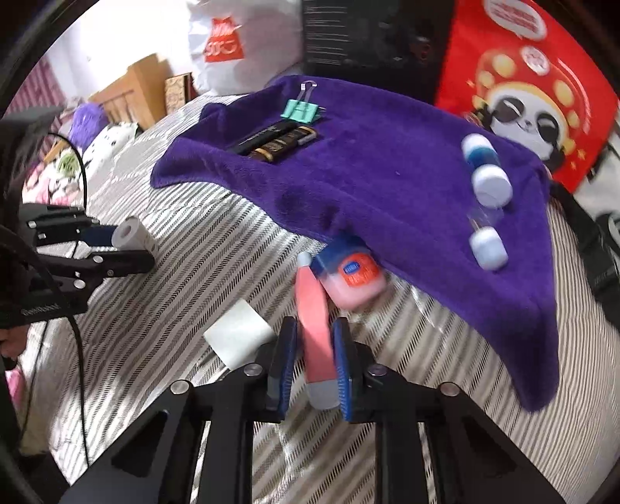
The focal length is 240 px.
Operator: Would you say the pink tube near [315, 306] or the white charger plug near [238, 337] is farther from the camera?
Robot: pink tube
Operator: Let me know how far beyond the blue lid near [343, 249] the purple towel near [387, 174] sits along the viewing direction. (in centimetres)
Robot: 5.6
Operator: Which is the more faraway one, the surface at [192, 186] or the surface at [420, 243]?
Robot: surface at [192, 186]
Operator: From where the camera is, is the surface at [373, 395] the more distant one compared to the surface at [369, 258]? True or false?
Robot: false
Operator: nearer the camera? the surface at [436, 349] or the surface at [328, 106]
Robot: surface at [436, 349]
